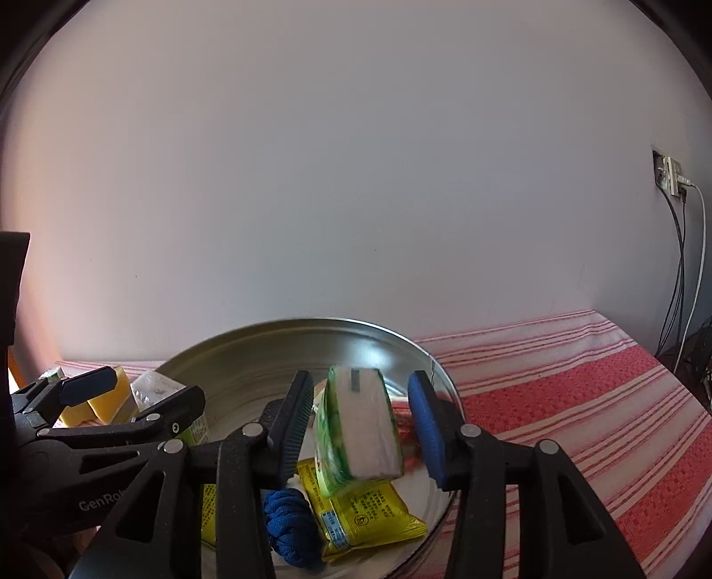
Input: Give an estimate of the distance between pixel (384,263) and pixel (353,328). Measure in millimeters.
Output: roughly 101 mm
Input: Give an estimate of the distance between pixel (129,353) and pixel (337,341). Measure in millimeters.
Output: roughly 457 mm
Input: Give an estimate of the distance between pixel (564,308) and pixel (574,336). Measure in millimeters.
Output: roughly 93 mm
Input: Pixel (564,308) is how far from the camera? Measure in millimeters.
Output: Its depth is about 373 mm.
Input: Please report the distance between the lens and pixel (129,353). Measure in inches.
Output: I'd say 16.0 in.
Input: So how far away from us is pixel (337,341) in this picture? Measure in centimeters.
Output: 29.6 cm from the camera.
